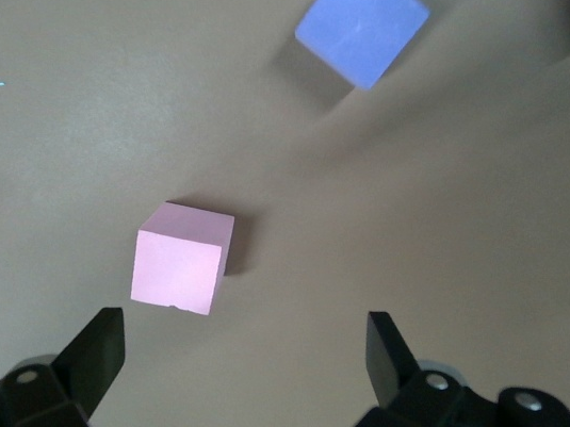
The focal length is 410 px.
To stop the light blue block located at (364, 17) from being pushed sideways into the pink block located at (184, 241), which side of the light blue block located at (364, 17) should a stopper go on, right or left, as the camera sees it?
left
Would pushing the light blue block located at (364, 17) away from the pink block located at (184, 241) send it rightward in this image?
yes
